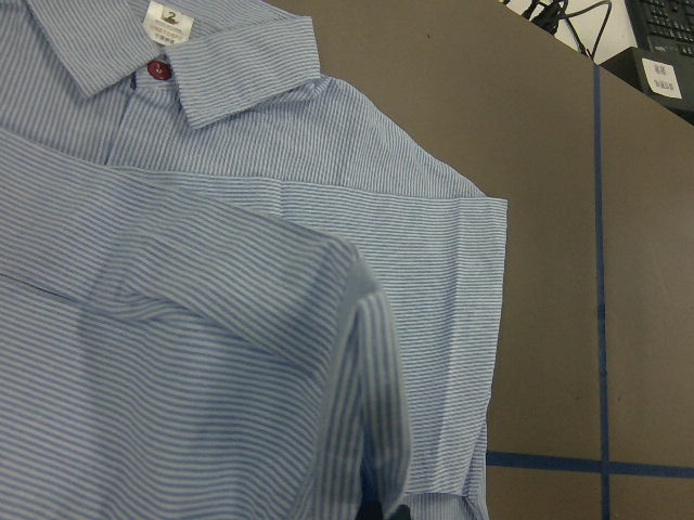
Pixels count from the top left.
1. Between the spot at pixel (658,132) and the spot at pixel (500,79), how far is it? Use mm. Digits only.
260
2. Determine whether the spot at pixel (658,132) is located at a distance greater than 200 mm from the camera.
yes
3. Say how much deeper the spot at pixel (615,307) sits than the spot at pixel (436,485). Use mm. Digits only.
149
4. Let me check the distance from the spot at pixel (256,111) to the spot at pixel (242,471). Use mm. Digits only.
207
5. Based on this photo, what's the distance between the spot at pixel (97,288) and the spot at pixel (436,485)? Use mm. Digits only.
226
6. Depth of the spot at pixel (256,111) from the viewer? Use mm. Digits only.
311
